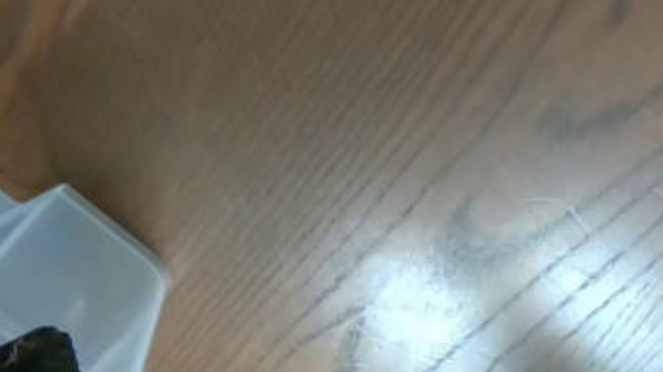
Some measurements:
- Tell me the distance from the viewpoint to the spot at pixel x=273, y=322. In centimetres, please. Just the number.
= 30.7
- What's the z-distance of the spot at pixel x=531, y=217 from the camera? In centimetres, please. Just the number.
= 28.9
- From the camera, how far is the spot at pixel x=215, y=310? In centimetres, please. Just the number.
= 30.5
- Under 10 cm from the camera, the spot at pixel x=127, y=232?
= No
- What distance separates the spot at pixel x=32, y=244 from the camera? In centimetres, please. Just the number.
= 29.3
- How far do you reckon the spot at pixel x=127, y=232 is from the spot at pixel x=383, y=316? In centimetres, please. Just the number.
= 12.4
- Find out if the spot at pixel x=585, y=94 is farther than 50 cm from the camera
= No
